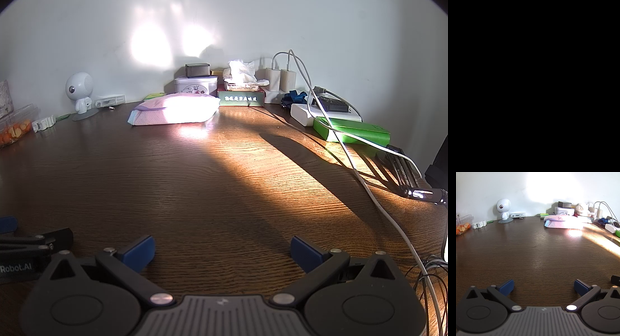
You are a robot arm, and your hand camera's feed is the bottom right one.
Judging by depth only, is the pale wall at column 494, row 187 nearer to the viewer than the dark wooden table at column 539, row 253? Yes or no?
No
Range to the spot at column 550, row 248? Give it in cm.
24.2
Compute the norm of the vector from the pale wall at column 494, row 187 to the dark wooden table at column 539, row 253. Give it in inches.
20.5
